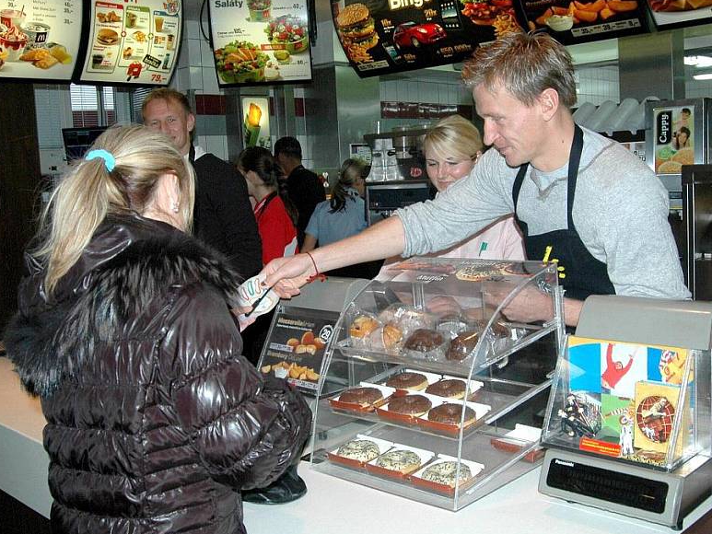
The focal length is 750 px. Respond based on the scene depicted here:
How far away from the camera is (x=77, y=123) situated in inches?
305

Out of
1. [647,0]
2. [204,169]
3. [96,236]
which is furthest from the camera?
[647,0]

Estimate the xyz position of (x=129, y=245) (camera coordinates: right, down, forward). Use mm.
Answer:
(-432, -41, 1439)

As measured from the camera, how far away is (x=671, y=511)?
5.00 feet

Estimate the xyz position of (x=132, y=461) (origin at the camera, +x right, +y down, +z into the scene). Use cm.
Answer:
(-42, 36, 141)

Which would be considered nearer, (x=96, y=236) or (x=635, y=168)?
(x=96, y=236)

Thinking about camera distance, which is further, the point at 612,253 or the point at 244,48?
the point at 244,48

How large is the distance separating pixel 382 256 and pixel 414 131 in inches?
109

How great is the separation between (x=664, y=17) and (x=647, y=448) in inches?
159

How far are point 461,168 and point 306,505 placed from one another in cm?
182

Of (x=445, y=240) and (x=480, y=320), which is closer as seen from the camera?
(x=480, y=320)

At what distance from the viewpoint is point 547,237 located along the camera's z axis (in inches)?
87.1

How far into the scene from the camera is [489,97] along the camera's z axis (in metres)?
2.06

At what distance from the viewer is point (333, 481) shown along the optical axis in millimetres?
1973

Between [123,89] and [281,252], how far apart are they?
4.23 meters

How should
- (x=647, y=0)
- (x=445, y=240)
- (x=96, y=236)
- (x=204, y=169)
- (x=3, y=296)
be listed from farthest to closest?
(x=3, y=296) → (x=647, y=0) → (x=204, y=169) → (x=445, y=240) → (x=96, y=236)

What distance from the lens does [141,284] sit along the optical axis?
1.40 meters

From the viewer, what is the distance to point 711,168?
404cm

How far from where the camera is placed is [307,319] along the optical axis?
8.35 ft

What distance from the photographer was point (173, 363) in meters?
1.38

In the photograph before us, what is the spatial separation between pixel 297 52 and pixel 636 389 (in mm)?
5946

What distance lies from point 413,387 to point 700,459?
0.76m

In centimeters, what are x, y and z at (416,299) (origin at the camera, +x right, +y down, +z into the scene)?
(18, 9, 217)
